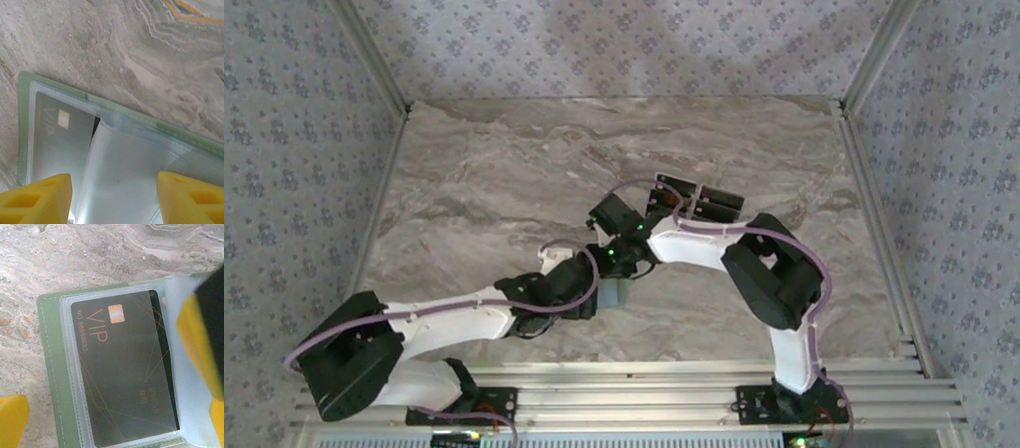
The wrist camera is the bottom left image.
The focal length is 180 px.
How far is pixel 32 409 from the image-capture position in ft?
0.373

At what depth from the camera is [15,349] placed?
0.118m

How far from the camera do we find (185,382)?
0.108 meters

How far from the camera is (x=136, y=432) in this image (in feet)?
0.344

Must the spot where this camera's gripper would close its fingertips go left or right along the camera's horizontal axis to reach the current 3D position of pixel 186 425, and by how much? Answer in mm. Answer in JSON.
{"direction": "right", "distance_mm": 41}

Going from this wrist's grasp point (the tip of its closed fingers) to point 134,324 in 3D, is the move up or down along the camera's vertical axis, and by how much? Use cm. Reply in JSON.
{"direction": "up", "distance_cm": 4.2}

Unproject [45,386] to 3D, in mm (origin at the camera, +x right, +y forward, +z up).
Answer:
(-42, 116, -31)

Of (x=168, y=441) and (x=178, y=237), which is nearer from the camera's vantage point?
(x=168, y=441)

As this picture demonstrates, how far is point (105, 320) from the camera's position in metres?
0.111

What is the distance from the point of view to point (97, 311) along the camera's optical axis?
4.37 inches

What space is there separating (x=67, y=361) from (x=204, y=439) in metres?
0.096

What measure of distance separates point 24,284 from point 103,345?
0.221 feet

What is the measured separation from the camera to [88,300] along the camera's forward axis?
0.111 metres

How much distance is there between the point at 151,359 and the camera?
0.359ft

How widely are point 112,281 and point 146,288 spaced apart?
0.024 metres

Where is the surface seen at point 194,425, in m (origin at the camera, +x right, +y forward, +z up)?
(0.050, 0.109, -0.055)

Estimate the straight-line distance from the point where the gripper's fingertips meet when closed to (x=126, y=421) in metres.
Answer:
0.019

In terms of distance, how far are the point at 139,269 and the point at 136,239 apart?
22mm

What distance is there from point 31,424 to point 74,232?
0.426 feet

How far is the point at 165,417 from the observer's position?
0.106m

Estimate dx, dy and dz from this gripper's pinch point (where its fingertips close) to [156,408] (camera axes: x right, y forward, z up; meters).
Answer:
(0.023, 0.014, -0.007)

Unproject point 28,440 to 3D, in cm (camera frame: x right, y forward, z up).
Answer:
(-5.1, 11.2, -6.4)

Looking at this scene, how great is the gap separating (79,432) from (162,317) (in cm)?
8.5
